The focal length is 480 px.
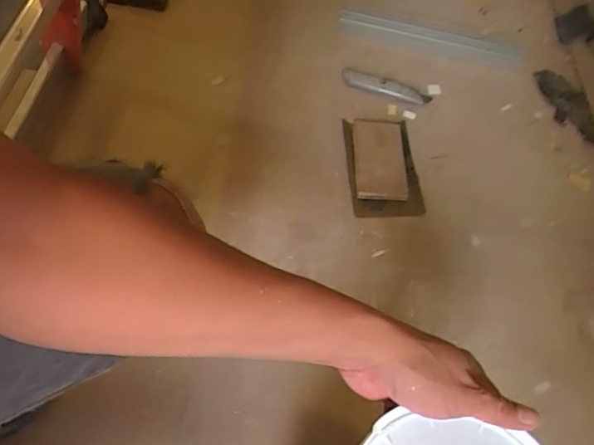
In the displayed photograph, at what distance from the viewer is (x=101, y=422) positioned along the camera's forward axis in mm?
597

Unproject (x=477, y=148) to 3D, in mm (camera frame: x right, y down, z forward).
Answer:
(290, -120, 771)

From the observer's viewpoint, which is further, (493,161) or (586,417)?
(493,161)

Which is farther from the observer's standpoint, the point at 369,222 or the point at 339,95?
the point at 339,95

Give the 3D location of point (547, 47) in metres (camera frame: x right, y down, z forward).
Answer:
(0.456, -0.318, 0.873)

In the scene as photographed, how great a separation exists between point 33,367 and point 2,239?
0.14 m

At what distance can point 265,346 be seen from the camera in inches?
12.54

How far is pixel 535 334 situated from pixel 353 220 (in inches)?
11.73

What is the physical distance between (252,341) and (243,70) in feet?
2.25

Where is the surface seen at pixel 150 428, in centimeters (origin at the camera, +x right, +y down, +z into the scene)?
(-18.0, 25.5, 59.2)

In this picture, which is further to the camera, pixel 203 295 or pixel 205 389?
pixel 205 389

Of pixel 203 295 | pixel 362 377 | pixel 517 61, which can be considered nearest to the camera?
pixel 203 295

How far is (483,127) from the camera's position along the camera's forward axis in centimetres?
78.5

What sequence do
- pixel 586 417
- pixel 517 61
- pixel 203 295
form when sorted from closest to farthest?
pixel 203 295 < pixel 586 417 < pixel 517 61

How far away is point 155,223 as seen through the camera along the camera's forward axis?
298 millimetres

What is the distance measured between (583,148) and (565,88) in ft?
0.39

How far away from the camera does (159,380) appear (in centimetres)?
61.9

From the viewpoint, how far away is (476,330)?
0.67 m

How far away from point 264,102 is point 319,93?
95 mm

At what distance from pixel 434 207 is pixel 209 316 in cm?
51.3

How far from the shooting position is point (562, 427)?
1.987 feet

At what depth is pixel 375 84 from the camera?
0.81 metres

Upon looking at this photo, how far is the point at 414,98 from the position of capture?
80.3 cm
